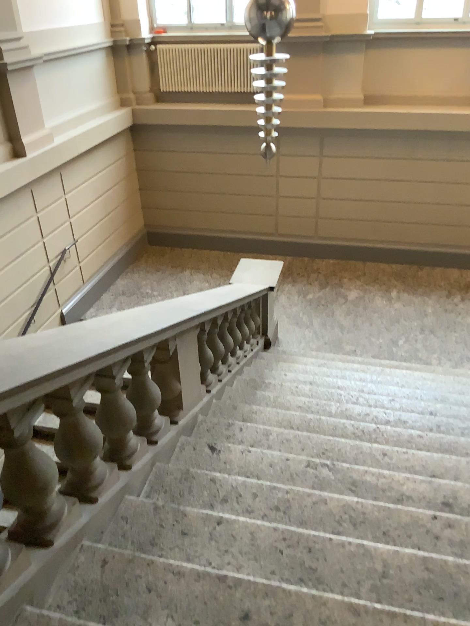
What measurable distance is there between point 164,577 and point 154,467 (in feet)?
2.69

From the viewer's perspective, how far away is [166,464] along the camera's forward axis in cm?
265

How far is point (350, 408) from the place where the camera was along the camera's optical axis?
377 cm

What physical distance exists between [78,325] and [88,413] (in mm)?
354

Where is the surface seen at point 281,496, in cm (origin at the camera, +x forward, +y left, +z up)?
(245, -22, -90)

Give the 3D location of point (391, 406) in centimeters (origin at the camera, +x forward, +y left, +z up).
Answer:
(388, -118, -75)

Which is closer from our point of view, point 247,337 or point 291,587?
point 291,587

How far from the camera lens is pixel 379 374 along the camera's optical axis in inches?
189

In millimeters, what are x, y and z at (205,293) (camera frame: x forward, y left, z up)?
(3473, 190, 86)

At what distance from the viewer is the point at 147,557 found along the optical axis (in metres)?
1.90

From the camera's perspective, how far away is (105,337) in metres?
1.96

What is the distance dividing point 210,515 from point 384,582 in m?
0.73

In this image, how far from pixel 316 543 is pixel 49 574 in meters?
1.01

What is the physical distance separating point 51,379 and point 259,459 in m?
1.59

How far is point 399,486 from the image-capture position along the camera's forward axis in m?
2.60

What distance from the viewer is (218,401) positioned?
12.1ft

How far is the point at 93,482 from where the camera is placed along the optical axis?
2.13m

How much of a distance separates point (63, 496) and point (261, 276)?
282 cm

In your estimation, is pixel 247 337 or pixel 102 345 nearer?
pixel 102 345

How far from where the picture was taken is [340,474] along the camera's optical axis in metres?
2.70
